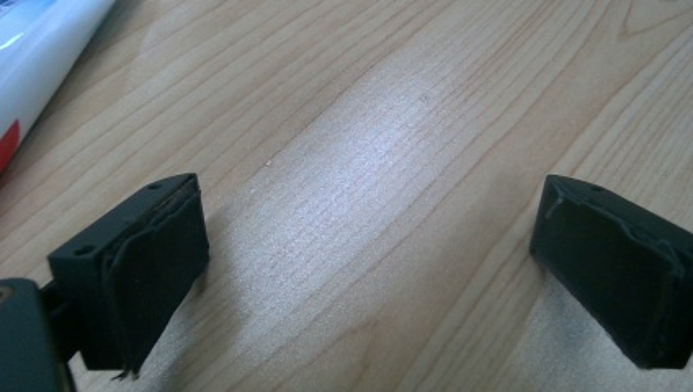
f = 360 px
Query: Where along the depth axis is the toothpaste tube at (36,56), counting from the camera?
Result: 105 mm.
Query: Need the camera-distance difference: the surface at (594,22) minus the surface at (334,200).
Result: 32 mm.
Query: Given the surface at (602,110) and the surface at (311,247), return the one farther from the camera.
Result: The surface at (602,110).
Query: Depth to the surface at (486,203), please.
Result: 105 mm.
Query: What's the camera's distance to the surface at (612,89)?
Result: 123 mm.
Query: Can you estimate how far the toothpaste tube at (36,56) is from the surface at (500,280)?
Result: 149 mm.
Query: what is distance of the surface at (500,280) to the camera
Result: 96 mm.
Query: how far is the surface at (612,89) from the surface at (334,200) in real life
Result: 106 mm.
